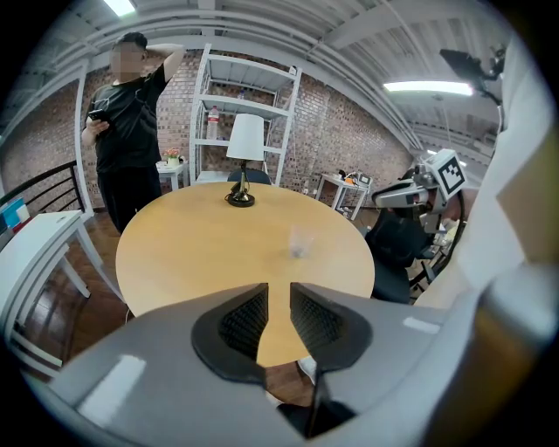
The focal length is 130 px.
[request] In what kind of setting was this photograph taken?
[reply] It was taken in an indoor room with brick-patterned walls and a white ceiling.
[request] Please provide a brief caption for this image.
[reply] Gripper view of a round table with a lamp
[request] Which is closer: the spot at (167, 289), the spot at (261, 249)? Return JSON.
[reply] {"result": "spot at (167, 289)"}
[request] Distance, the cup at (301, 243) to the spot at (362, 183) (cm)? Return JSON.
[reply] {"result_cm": 263.8}
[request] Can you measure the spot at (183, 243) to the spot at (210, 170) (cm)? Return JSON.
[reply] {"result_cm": 173.3}
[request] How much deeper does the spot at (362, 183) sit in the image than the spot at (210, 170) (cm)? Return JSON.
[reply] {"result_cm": 61.8}
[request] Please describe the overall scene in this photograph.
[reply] A wrist or gripper camera looks past two dark gripper fingers toward a round, light wood-coloured table holding a lamp with a white shade and a small transparent object. A person in dark clothing stands to the left with one arm raised to the head, and a white shelving unit stands behind the table. On the right, there is another piece of robotic equipment bearing a black-and-white square marker.
